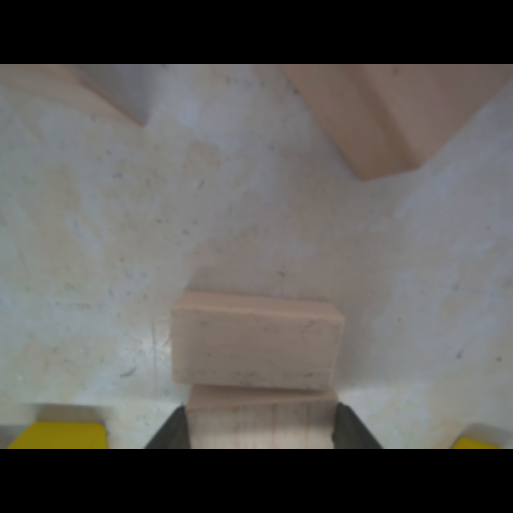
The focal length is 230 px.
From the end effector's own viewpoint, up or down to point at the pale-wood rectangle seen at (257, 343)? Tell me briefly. Up, in the image.
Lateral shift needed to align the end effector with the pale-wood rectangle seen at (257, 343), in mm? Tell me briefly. 3 millimeters to the left.
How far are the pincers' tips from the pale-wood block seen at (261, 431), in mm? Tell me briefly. Around 11 millimeters, I'd say.
